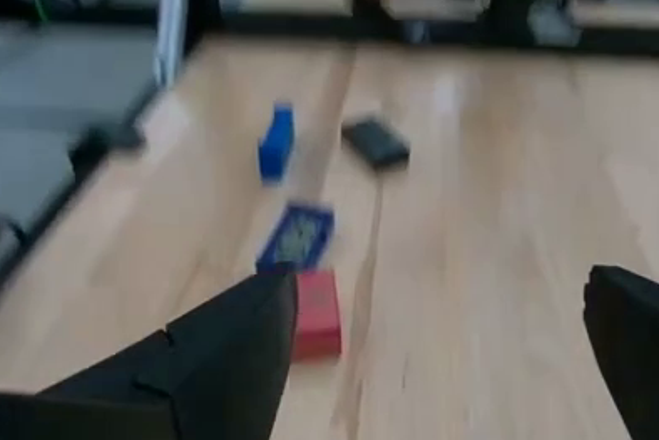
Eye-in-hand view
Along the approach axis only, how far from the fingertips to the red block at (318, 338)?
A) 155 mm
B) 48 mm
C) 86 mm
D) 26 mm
A
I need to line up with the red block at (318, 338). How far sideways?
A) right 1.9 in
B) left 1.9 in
B
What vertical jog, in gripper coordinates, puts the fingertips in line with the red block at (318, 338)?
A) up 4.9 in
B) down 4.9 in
B
